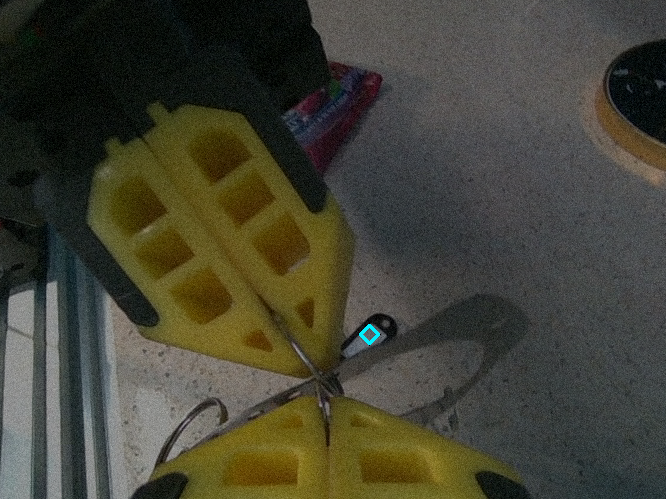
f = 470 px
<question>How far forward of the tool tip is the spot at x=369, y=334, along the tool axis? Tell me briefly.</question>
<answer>7.1 inches more.</answer>
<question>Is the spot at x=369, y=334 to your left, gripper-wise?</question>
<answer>no</answer>
